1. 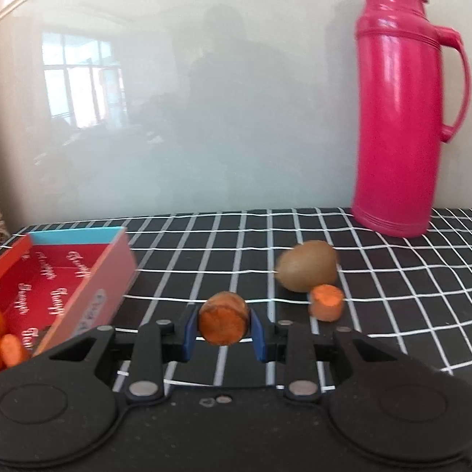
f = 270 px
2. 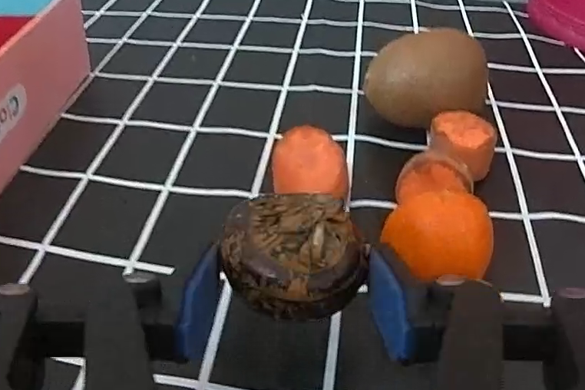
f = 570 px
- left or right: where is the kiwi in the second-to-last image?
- Right
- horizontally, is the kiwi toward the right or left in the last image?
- Right
